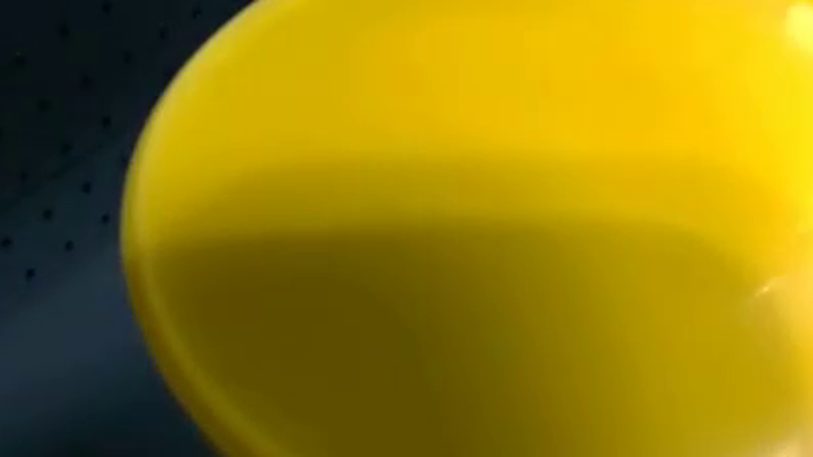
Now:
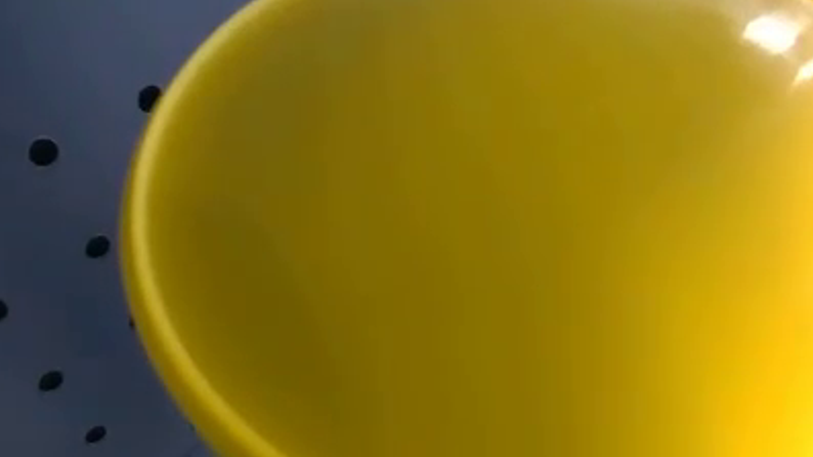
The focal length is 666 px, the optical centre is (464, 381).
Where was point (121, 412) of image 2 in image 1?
[113, 83]
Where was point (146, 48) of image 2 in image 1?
out of view
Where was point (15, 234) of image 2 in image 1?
out of view
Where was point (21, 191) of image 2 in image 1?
out of view
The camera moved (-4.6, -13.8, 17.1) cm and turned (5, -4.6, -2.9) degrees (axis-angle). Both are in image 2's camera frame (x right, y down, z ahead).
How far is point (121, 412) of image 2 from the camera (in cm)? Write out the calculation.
In image 1: (113, 83)
Lens distortion: small
Without the rotation = (113, 83) rotated by (-5, 4.6, 2.9) degrees = (202, 145)
Disparity in y = 145 - 412 = -267 px
Pixels from centre = 145 - 381 = -236 px
Depth = (focal length * move down - pixels from centre * move ahead) / disparity = (666 * (-13.8) - (-236) * 17.1) / (-267) = (-9190.8 - (-4035.6)) / (-267) = -5155.2 / (-267) = 19.3 cm
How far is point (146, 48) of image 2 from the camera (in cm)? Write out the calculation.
In image 1: out of view, so can't triangulate
Depth by eye: about 14.3 cm
